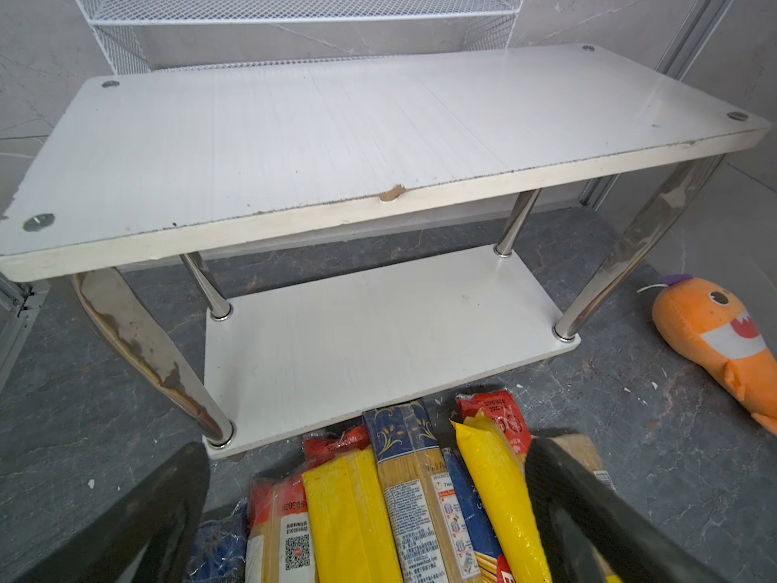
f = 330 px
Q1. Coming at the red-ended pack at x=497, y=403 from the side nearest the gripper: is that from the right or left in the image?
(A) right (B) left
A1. B

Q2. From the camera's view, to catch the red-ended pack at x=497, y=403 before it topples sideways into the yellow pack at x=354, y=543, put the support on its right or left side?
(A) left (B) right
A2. A

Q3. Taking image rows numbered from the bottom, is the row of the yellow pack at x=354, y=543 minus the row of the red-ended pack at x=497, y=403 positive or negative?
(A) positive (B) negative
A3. B

